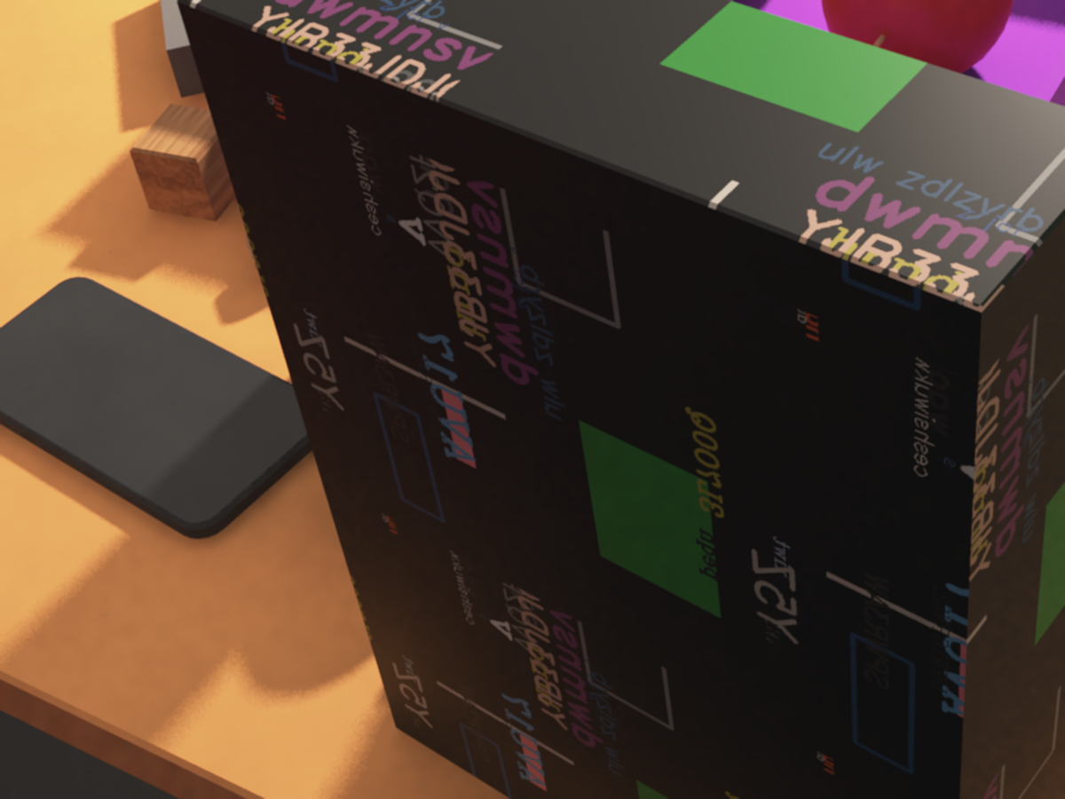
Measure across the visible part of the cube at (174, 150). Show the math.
Actual span ≈ 4.9 cm
Edge pixels: (163, 111), (195, 217)
Span in the image = √((195 − 163)² + (217 − 111)²) = 111 px
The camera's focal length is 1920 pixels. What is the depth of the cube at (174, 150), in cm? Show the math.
Depth = focal length × actual span / span in the image = 1920 × 4.9 / 111 = 84.8 cm
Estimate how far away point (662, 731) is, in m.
0.513
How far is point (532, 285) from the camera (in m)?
0.420
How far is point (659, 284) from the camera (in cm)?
38.9
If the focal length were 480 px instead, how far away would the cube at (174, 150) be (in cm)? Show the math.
Depth = focal length × actual span / span in the image = 480 × 4.9 / 111 = 21.2 cm
